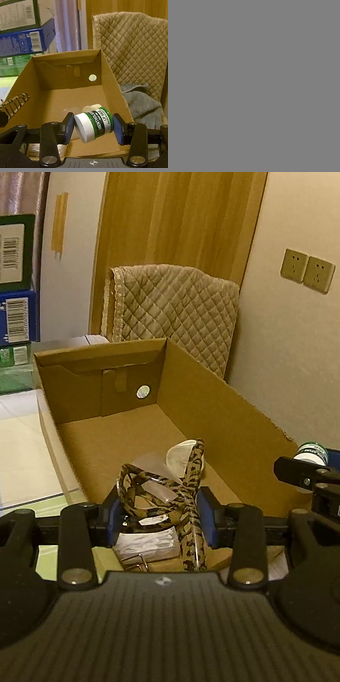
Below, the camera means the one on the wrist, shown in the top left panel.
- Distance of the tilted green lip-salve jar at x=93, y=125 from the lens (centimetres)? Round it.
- 12 centimetres.
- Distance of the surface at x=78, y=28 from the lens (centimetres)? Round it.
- 147 centimetres.
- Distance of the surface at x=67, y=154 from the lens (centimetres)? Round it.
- 29 centimetres.
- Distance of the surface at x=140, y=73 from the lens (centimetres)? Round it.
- 76 centimetres.
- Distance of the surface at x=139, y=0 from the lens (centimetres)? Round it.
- 63 centimetres.
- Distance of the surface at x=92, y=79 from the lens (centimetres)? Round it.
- 49 centimetres.
